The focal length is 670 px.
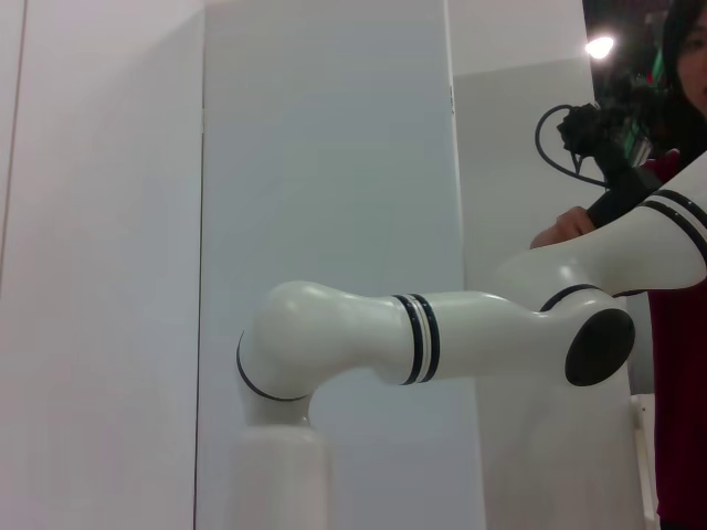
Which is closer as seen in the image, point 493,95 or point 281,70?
point 281,70

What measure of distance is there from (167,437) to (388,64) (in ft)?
2.10

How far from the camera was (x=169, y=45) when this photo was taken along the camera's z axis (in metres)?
1.00

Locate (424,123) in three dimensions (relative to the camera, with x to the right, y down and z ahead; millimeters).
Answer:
(119, -220, 1021)

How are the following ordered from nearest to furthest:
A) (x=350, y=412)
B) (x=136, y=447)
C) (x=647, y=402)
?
1. (x=136, y=447)
2. (x=350, y=412)
3. (x=647, y=402)

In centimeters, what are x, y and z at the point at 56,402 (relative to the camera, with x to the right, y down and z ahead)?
(-28.8, 13.4, 67.5)

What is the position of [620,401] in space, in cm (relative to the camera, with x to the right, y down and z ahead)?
(70.5, 34.3, 174.9)

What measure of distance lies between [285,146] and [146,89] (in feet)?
0.73

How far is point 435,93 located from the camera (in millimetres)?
1031

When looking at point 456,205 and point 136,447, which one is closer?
point 136,447

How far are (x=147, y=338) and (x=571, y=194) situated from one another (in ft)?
4.98

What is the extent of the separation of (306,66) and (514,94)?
1252 mm

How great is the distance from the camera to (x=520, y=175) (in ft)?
6.82

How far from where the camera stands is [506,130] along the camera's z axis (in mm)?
2129

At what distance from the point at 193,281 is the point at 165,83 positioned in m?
0.29

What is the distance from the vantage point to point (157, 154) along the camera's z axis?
928 mm

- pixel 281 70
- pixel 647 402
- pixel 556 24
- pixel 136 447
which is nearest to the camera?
pixel 136 447

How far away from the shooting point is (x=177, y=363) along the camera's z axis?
91.4cm

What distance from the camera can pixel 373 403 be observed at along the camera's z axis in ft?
3.04

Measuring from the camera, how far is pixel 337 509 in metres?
0.90

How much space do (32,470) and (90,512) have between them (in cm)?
10.1

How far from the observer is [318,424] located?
931 millimetres
